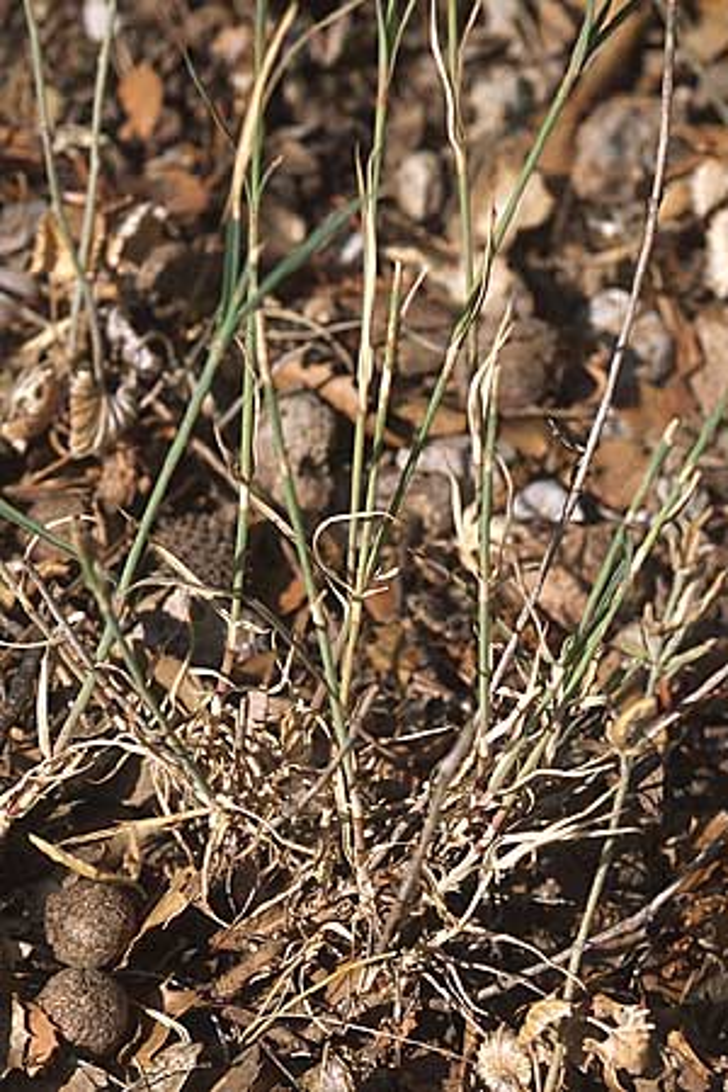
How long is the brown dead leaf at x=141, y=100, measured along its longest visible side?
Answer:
1.2 centimetres
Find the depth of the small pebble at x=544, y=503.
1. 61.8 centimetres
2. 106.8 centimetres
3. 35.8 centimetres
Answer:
3
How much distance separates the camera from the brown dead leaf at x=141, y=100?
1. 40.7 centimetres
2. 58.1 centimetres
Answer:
1
